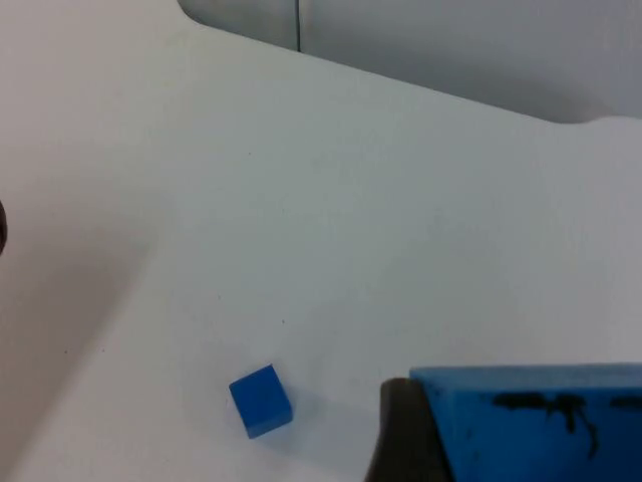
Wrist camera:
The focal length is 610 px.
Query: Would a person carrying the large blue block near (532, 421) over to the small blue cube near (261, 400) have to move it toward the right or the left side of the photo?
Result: Left.
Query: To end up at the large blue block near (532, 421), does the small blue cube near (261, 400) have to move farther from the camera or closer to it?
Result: Closer.
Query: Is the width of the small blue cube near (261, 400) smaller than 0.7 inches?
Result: No.
